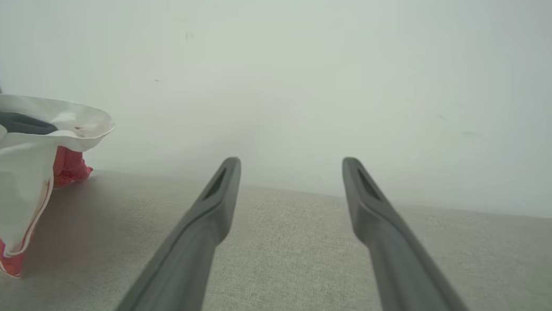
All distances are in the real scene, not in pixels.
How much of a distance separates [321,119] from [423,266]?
471 mm

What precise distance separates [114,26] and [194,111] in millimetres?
265

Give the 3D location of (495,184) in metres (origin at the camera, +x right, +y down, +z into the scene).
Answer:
(0.416, 0.055, 0.457)

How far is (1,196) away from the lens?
0.626 feet

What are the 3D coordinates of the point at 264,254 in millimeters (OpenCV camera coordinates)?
(-13, 107, 283)

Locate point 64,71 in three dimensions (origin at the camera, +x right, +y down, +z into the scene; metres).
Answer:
(-0.563, -0.223, 0.686)

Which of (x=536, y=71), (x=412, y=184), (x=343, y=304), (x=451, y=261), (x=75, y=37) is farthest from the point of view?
(x=75, y=37)

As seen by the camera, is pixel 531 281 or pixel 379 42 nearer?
pixel 531 281

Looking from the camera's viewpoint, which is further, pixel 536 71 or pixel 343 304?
pixel 536 71

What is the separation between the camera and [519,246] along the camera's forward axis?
0.27m

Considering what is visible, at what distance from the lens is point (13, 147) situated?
0.624ft

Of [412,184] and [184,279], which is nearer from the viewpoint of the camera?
[184,279]

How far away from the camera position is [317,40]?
46.5 cm

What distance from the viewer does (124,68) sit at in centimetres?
62.1

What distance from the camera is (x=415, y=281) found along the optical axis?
60 mm

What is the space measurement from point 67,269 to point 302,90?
43.8cm

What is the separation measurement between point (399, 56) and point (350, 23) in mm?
104

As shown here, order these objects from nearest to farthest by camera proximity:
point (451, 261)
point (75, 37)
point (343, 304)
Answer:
point (343, 304) → point (451, 261) → point (75, 37)

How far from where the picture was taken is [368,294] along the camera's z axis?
0.754ft

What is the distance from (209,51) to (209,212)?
52.7 cm

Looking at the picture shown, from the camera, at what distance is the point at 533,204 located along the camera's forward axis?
0.45 meters

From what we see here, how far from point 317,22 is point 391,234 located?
18.35 inches

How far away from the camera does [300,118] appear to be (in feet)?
1.74
